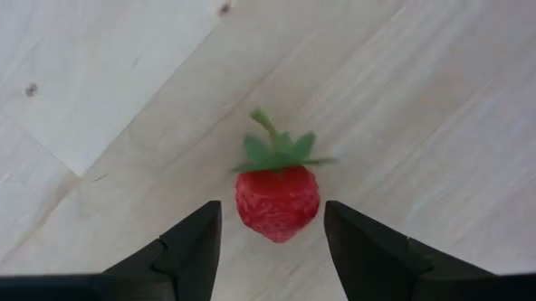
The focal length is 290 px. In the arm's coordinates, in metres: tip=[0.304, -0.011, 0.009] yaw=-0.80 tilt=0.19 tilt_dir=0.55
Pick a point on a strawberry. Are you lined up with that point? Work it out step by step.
Strawberry: pixel (277, 195)
Where the gripper would land: (275, 216)
Offset right in the image ≈ -0.001 m
Offset up in the image ≈ 0.011 m
Image right, in the arm's axes = (cos(yaw), sin(yaw)) = (cos(-0.80), sin(-0.80)) = (0.697, -0.717)
Image up, in the arm's axes = (-sin(yaw), cos(yaw)) = (0.717, 0.697)
Move = offset right × image right + offset up × image up = -0.001 × (0.697, -0.717) + 0.011 × (0.717, 0.697) = (0.007, 0.008) m
Goal = tip + move = (0.304, -0.011) + (0.007, 0.008) = (0.311, -0.003) m
Length of the move = √(0.007² + 0.008²) = 0.011 m
Lined up (within 0.02 m)? 0.011 < 0.02, so yes
